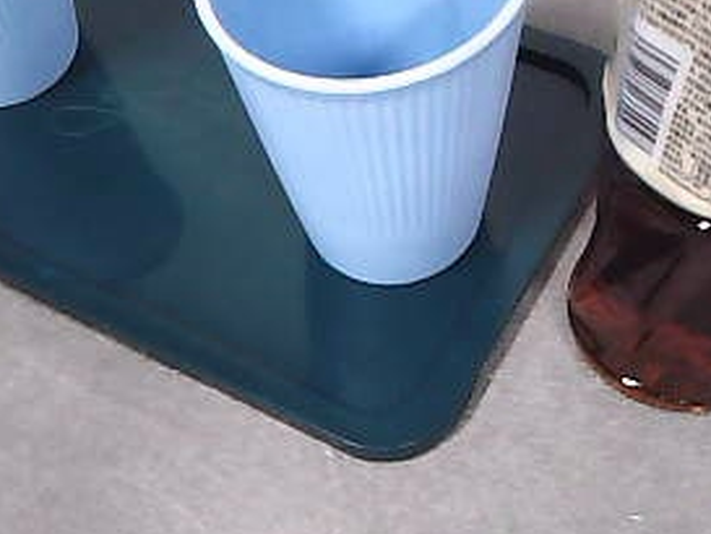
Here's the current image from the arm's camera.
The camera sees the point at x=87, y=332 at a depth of 0.37 m.
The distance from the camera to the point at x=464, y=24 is 0.34 m.
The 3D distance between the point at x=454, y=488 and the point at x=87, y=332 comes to 0.13 m.
